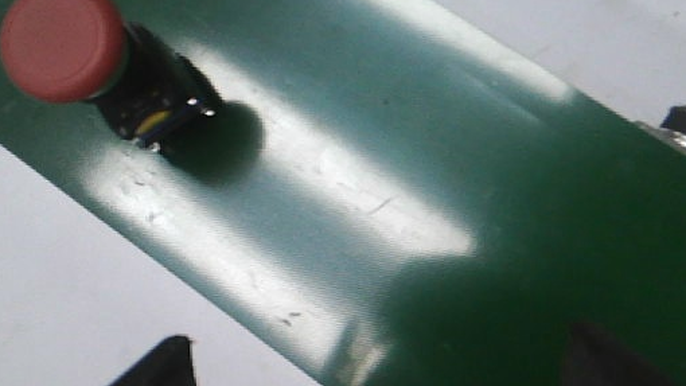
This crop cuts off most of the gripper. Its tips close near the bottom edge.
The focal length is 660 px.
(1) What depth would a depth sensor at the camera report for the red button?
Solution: About 17.4 cm.
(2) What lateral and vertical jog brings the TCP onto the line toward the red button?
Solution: 8.5 cm to the left, 5.0 cm up.
